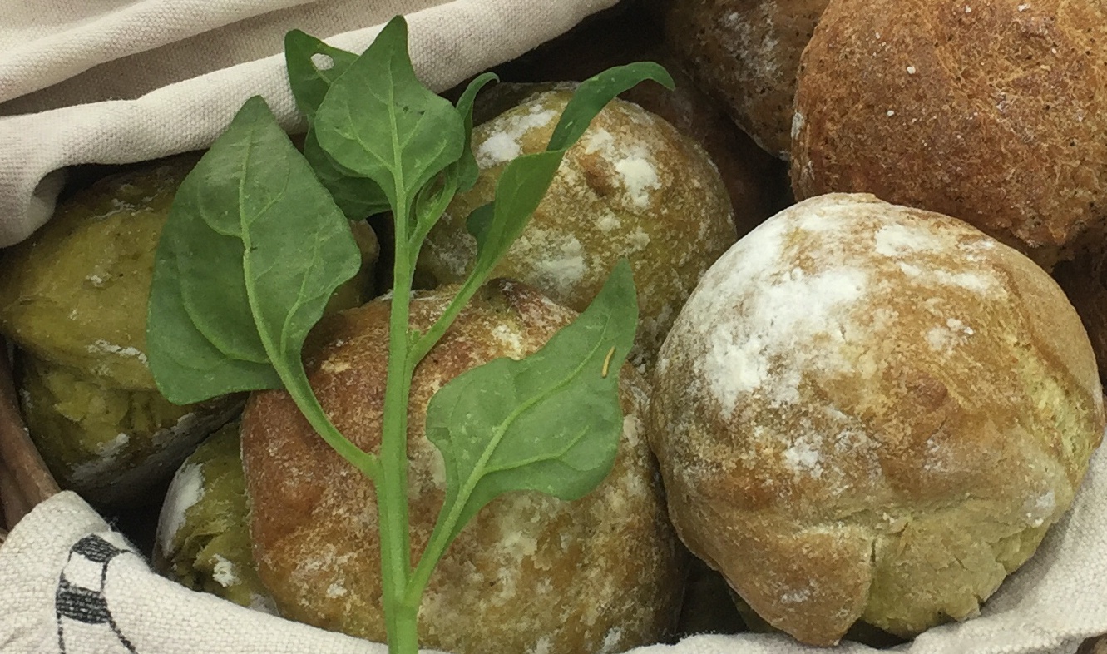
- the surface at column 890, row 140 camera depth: 319 millimeters
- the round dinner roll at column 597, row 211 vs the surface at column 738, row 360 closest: The surface at column 738, row 360
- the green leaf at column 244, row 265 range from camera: 304 millimeters
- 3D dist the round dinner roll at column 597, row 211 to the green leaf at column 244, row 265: 89 millimeters
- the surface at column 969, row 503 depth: 282 millimeters
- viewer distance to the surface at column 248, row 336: 305 millimeters
